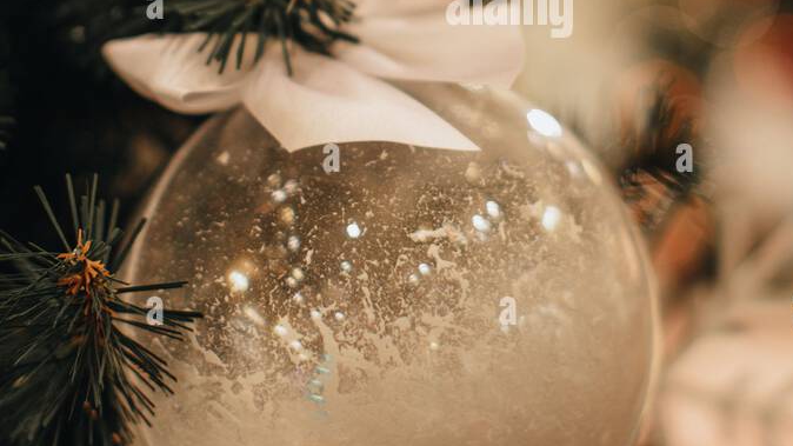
> What is the depth value of the white fabric ribbon?
(A) 645mm
(B) 336mm
(B)
